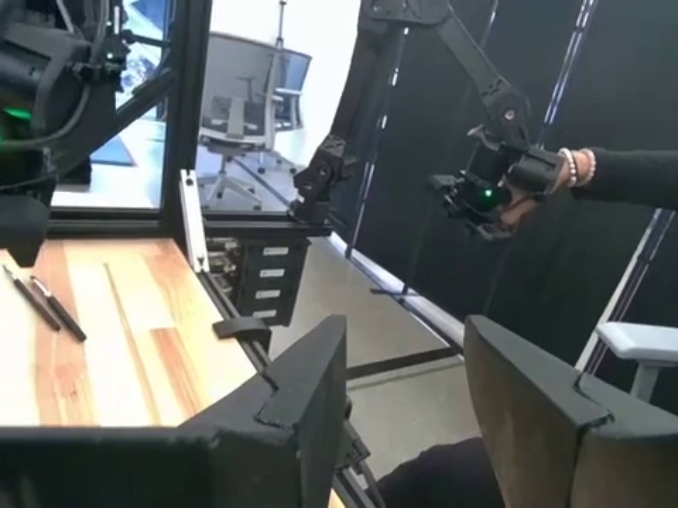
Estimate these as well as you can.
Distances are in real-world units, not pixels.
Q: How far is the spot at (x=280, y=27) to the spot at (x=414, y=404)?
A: about 334.9 cm
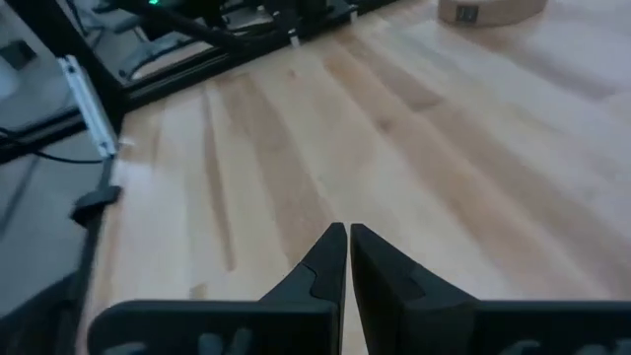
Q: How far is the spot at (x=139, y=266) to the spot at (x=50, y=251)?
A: about 15.1 cm
